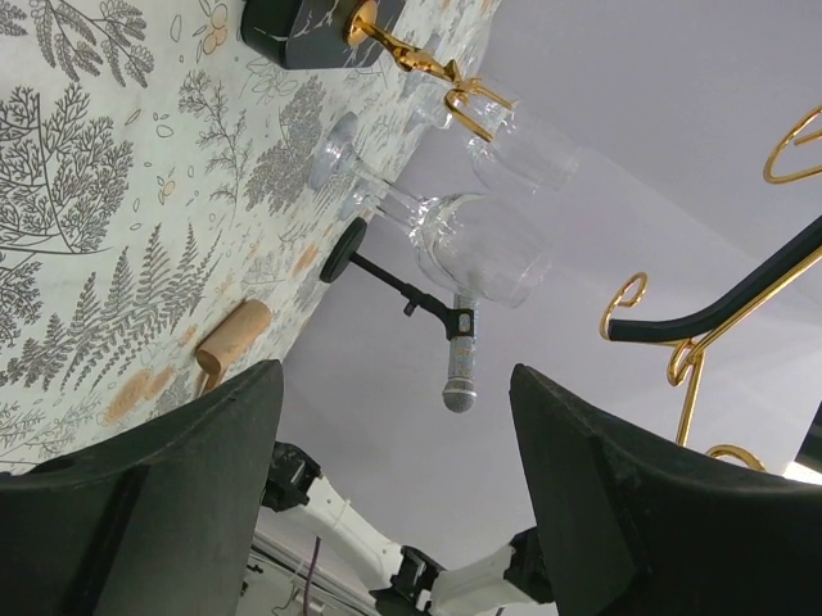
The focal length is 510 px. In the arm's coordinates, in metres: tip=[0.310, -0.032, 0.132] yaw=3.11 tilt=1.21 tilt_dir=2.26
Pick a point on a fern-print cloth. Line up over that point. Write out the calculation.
Fern-print cloth: pixel (158, 205)
Going straight down, the gripper lands at: (46, 170)
Offset right in the image ≈ -0.002 m
Offset up in the image ≈ -0.068 m
Image right, in the arm's axes = (cos(yaw), sin(yaw)) = (cos(3.11), sin(3.11)) = (-1.000, 0.032)
Image up, in the arm's axes = (-sin(yaw), cos(yaw)) = (-0.032, -1.000)
Move = offset right × image right + offset up × image up = -0.002 × (-1.000, 0.032) + (-0.068) × (-0.032, -1.000) = (0.004, 0.068) m
Goal = tip + move = (0.310, -0.032) + (0.004, 0.068) = (0.314, 0.036) m
Length of the move = √(0.004² + 0.068²) = 0.068 m
Lined up before the move (within 0.02 m)? 0.068 ≥ 0.02, so no
